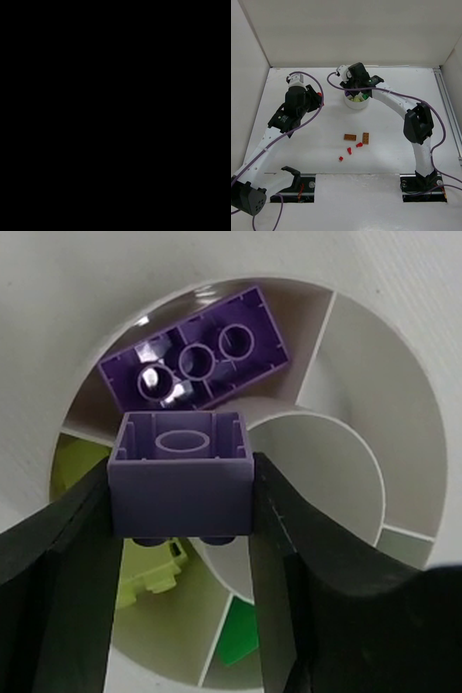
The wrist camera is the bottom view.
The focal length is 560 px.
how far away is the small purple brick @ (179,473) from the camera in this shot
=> 12.2 cm
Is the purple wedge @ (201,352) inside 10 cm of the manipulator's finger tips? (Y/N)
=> Y
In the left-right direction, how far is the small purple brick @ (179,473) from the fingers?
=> 0.1 cm left
